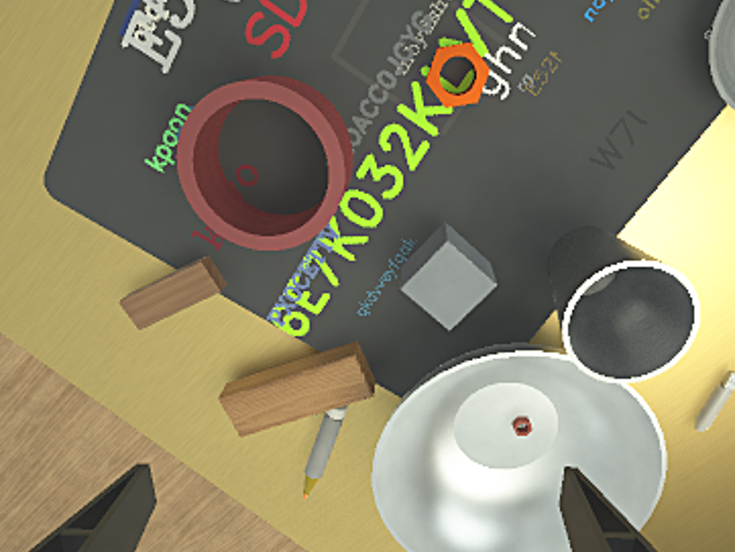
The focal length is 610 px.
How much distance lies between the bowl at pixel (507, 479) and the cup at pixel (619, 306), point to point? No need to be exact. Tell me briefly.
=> Somewhere around 7 inches.
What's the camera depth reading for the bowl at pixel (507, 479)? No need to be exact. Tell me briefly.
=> Close to 18 inches.
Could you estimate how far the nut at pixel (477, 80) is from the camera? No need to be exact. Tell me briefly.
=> 14 inches or so.
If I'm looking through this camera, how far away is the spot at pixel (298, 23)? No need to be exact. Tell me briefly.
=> Its depth is about 15 inches.
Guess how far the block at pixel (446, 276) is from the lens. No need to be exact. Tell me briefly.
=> Roughly 15 inches.
